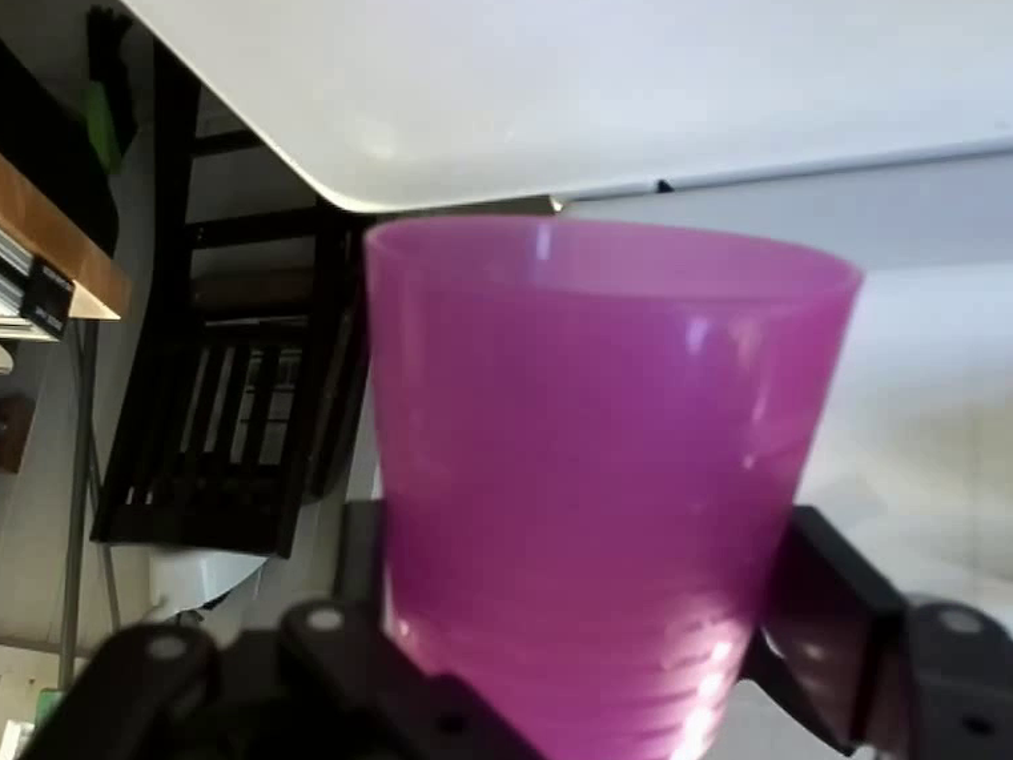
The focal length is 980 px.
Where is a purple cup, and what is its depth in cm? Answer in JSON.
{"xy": [603, 352], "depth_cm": 11.7}
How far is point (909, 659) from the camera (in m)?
0.11
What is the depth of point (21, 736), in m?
1.72
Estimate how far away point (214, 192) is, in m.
1.64
